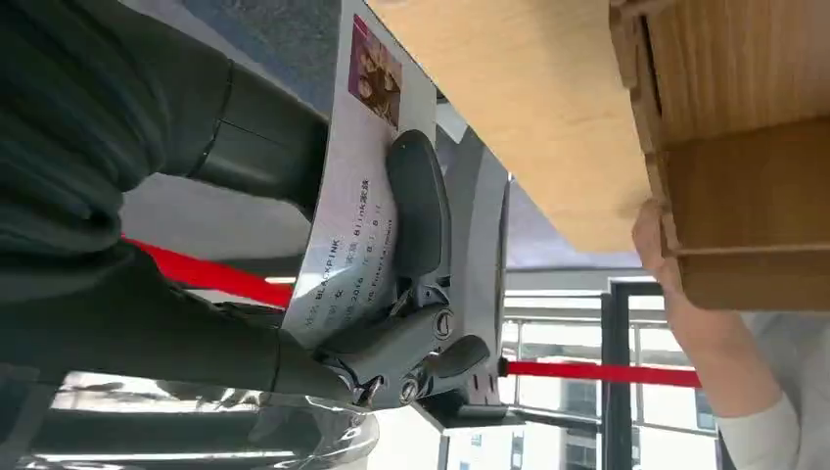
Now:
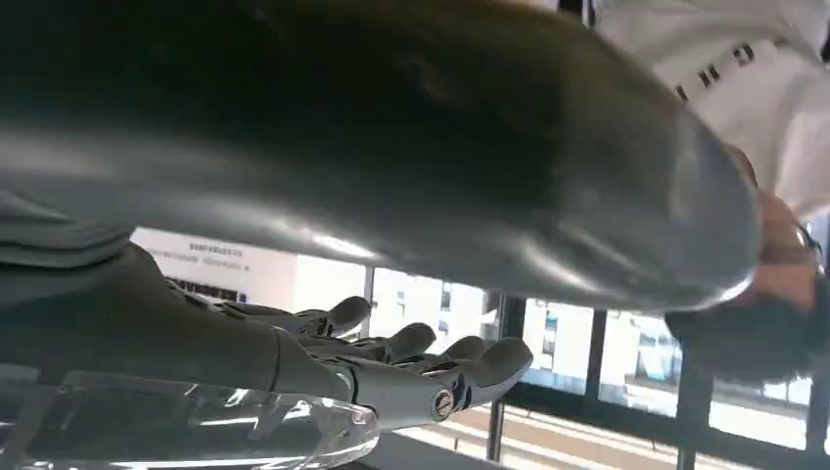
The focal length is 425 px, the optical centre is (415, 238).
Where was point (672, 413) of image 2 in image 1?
out of view
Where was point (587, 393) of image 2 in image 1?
out of view
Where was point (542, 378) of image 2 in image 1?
out of view
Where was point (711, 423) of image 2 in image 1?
out of view
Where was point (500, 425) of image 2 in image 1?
out of view
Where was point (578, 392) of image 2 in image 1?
out of view
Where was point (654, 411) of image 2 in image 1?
out of view
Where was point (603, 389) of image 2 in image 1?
out of view
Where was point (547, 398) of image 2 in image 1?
out of view
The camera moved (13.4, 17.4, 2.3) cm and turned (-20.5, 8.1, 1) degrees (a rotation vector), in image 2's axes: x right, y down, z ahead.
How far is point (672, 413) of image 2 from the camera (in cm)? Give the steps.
Same point in image 1: out of view, so can't triangulate
Depth by eye ≈ 294.5 cm
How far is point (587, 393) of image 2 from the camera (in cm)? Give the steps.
Same point in image 1: out of view, so can't triangulate
Depth by eye ≈ 317.5 cm
